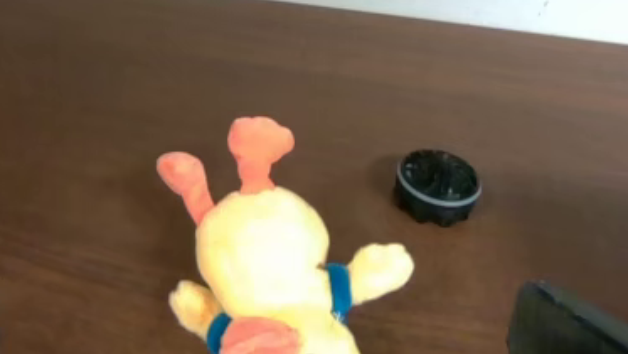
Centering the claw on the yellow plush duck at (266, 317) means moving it 0 inches right and 4 inches down.
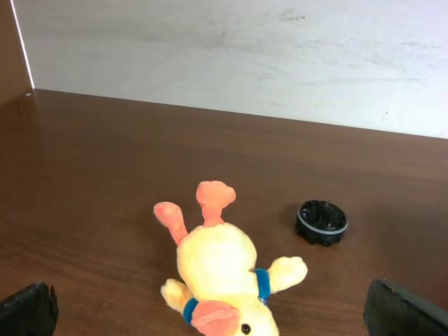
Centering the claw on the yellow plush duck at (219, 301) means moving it 0 inches right and 4 inches down.
